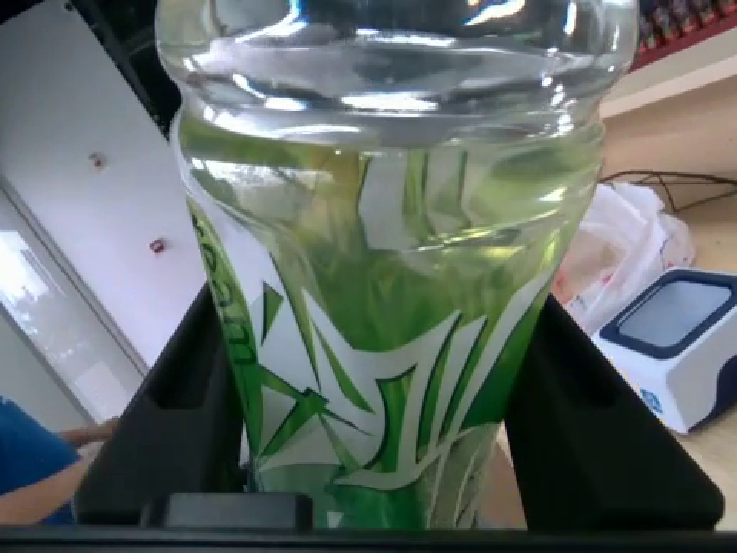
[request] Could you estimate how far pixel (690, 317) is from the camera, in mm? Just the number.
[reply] 402
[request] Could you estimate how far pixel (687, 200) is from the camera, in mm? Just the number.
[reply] 719
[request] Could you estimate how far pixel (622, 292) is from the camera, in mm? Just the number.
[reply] 533
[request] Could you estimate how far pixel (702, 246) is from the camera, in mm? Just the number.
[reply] 603
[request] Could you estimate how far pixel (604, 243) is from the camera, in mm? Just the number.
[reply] 696
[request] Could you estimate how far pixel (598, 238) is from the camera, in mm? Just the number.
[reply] 695
